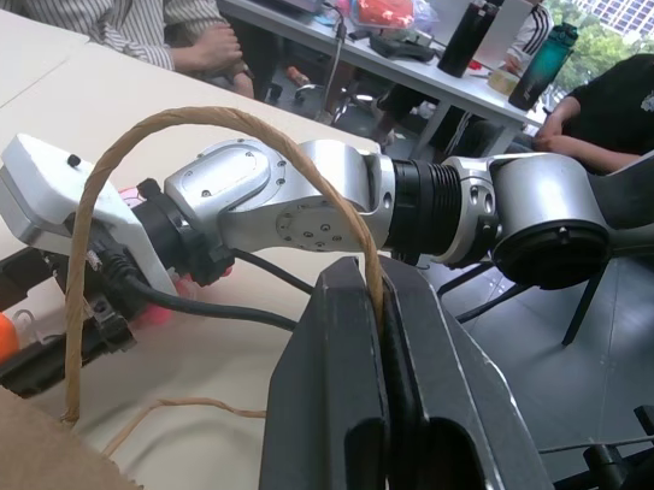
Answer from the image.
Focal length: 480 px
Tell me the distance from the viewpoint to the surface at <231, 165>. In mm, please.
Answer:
276 mm.
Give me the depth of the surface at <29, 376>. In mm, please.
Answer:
208 mm.
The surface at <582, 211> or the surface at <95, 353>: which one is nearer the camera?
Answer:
The surface at <95, 353>.
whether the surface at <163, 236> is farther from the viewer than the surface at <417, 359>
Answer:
Yes.
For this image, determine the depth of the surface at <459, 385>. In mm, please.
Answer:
62 mm.
